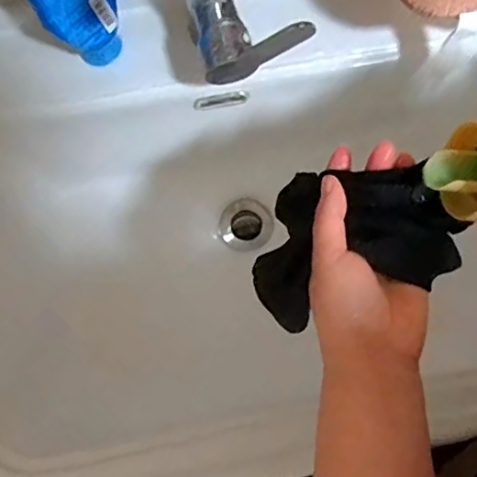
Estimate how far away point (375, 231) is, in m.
0.37
